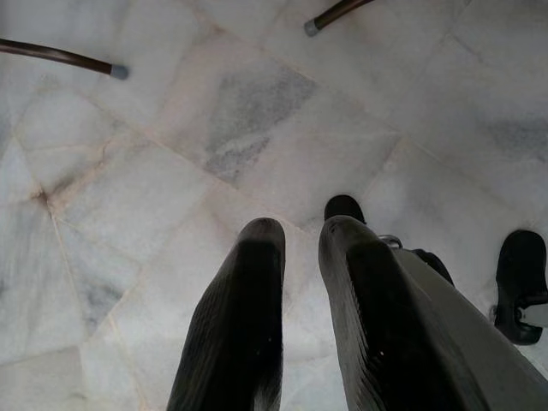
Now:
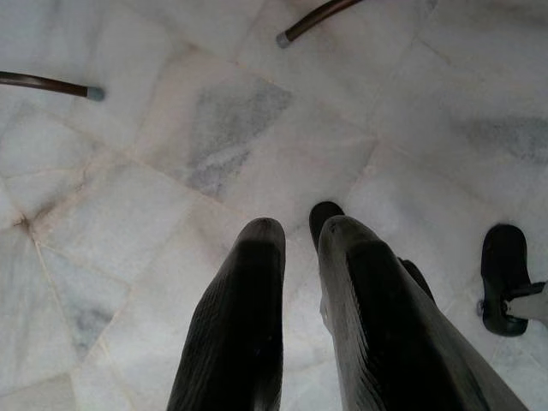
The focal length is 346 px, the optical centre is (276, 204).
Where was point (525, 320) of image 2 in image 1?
[539, 329]
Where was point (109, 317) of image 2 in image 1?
[119, 294]
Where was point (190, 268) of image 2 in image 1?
[202, 252]
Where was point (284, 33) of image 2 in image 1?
[313, 21]
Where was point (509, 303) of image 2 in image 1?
[523, 310]
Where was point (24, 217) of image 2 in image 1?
[42, 191]
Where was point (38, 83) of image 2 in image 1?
[64, 57]
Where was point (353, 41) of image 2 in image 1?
[382, 33]
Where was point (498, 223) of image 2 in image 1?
[518, 228]
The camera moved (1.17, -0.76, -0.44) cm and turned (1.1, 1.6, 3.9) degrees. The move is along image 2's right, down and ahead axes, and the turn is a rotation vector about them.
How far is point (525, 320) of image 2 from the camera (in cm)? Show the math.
Same point in image 1: (539, 329)
Lens distortion: small
With the camera's turn undone = (539, 329) rotated by (-1.1, -1.6, -3.9) degrees = (534, 316)
Parallax in x = 534 - 525 = 9 px, too small to triangulate
Estimated depth ≈ 60.1 cm
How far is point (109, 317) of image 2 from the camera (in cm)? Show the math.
Same point in image 1: (119, 294)
Lens distortion: small
With the camera's turn undone = (119, 294) rotated by (-1.1, -1.6, -3.9) degrees = (113, 313)
Parallax in x = 113 - 109 = 4 px, too small to triangulate
Estimated depth ≈ 71.0 cm
